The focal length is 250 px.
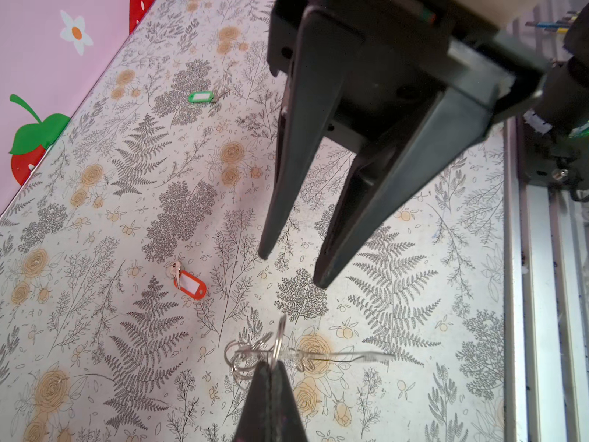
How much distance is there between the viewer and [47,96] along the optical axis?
0.423 m

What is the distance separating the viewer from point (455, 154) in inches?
3.67

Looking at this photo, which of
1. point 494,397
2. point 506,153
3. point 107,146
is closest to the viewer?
point 494,397

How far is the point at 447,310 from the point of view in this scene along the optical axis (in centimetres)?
28.5

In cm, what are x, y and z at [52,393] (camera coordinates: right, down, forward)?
(-29.0, 19.2, 25.9)

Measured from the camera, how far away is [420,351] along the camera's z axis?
26.9cm

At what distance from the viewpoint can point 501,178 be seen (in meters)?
0.347

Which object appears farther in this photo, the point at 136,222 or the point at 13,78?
the point at 13,78

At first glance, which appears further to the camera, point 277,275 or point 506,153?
point 506,153

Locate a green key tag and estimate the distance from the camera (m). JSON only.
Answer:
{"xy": [201, 97], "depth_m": 0.435}

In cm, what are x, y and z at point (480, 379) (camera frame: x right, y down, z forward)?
(18.3, 14.8, 25.8)

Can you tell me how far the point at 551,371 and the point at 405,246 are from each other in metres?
0.166

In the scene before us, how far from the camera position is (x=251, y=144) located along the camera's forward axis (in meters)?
0.389

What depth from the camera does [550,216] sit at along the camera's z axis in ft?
1.094

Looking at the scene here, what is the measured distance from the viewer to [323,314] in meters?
0.286

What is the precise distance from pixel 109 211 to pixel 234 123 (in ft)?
0.768

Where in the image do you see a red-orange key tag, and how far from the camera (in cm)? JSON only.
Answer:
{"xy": [190, 284], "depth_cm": 30.2}

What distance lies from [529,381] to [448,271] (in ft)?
0.376

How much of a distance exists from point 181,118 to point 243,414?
0.455 m
